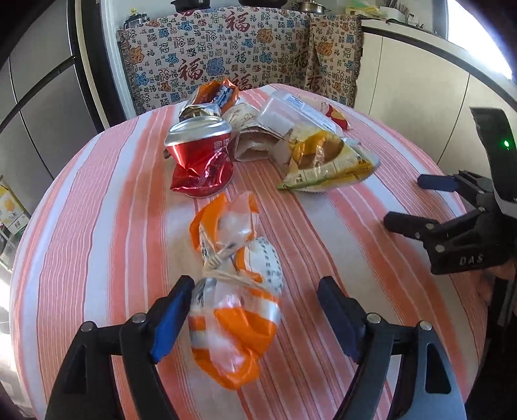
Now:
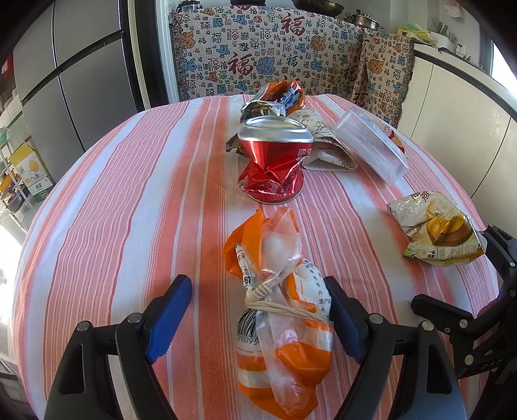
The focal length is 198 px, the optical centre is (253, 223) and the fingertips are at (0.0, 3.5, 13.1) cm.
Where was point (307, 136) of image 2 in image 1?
[223, 129]
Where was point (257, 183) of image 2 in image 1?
[180, 181]
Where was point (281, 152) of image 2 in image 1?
[198, 149]
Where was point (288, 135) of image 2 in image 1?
[204, 132]
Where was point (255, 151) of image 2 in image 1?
[178, 153]
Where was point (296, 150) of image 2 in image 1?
[212, 143]
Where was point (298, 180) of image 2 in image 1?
[225, 171]
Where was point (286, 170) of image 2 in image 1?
[204, 164]
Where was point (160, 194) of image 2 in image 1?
[114, 206]
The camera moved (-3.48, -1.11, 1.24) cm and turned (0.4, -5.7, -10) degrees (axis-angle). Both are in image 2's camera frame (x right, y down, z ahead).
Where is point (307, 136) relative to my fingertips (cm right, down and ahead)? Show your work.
Same point in image 1: (223, 129)
Lens distortion: too large to triangulate
Estimated depth ~ 13.0 cm
Right of the camera ~ 3.9 cm
Down from the camera ~ -6.3 cm
From the fingertips = (right, down, depth) - fingertips = (3.9, -6.3, 13.0) - (0.0, 3.5, 13.1) = (3.9, -9.8, -0.1) cm
Between the fingers? no
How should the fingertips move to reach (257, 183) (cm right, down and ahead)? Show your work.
Same point in image 1: (180, 181)
Lens distortion: too large to triangulate
Estimated depth ~ 12.4 cm
Right of the camera = (x - centre x) * depth / focal length = (257 - 253) * 12.4 / 198 = 0.3 cm
Down from the camera = (y - centre y) * depth / focal length = (183 - 223) * 12.4 / 198 = -2.5 cm
From the fingertips = (right, down, depth) - fingertips = (0.3, -2.5, 12.4) - (0.0, 3.5, 13.1) = (0.3, -6.0, -0.7) cm
Between the fingers? no
